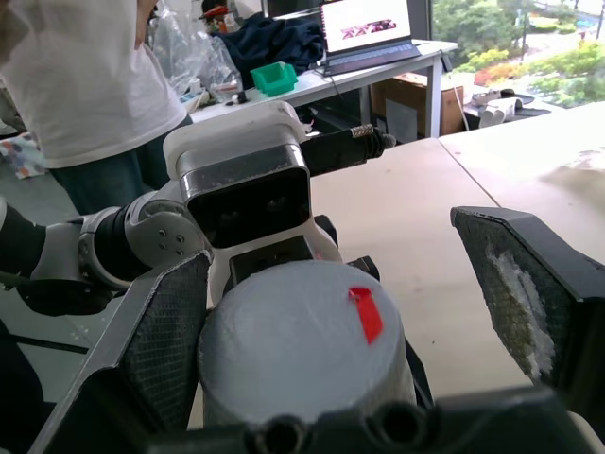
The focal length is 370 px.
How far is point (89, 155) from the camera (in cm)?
94.4
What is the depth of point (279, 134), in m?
0.12
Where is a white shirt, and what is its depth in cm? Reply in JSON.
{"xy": [93, 96], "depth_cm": 91.6}
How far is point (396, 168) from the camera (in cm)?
55.2
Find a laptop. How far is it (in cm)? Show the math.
Position in the image: (366, 32)
Opposite edges: (325, 39), (408, 22)
Size in the image = √((408 − 325)² + (39 − 22)²) = 85 px
Physical size ≈ 29.9 cm
Distance = focal length × physical size ÷ size in the image = 370 × 29.9 ÷ 85 = 130.2 cm
